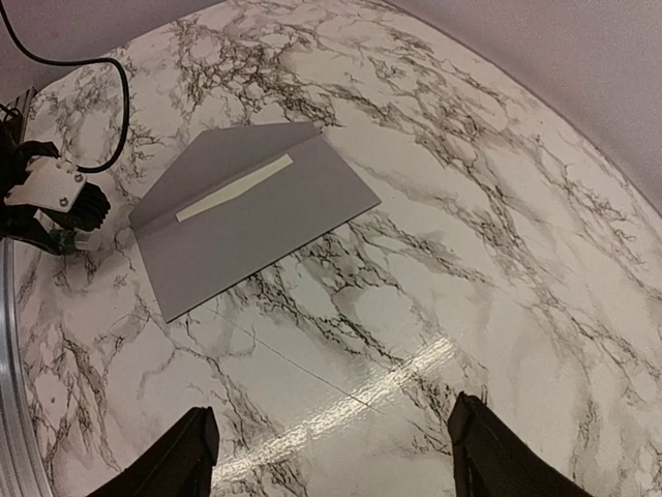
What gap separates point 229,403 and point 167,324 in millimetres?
87

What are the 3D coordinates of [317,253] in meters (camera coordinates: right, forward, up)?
(-0.005, 0.304, -0.006)

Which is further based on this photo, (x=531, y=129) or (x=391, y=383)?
(x=531, y=129)

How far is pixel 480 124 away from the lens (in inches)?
14.91

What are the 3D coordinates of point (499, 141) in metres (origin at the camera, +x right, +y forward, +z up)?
(0.203, 0.364, 0.120)

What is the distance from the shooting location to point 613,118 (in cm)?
33.5

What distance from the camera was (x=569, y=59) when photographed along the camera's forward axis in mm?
353

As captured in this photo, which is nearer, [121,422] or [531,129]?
[121,422]

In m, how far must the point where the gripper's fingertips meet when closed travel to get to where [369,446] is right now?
0.161

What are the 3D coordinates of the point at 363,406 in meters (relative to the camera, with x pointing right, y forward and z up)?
(0.030, 0.239, -0.115)

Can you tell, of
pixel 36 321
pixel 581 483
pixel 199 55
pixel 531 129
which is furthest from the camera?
pixel 199 55

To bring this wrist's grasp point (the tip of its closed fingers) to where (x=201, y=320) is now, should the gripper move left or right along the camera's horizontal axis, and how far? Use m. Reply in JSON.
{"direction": "left", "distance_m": 0.101}

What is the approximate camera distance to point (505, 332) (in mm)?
258

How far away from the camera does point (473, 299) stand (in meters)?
0.274

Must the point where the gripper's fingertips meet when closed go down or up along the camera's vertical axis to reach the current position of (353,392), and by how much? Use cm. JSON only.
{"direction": "down", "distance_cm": 5.4}

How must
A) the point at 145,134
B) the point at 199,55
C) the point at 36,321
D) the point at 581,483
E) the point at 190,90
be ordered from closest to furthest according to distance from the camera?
the point at 581,483 → the point at 36,321 → the point at 145,134 → the point at 190,90 → the point at 199,55

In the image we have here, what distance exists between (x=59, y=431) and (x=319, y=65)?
52.2 cm

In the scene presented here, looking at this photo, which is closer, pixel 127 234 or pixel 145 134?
pixel 127 234

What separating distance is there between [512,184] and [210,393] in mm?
344

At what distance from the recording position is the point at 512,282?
28.0 cm

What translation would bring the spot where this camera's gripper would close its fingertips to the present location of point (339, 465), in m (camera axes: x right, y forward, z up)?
(0.011, 0.125, -0.101)

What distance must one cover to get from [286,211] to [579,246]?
0.292 meters

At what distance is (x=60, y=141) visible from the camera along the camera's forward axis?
0.425m

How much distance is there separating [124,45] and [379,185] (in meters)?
0.624

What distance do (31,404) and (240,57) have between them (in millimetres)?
521

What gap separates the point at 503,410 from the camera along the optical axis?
8.94 inches

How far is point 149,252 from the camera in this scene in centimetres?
31.3
